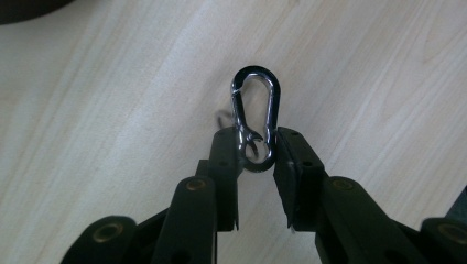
In the real world, how wide is the silver carabiner at (257, 73), in millimeters?
Answer:
20 millimeters
how long the silver carabiner at (257, 73) is, in millimeters?
Answer:
46 millimeters
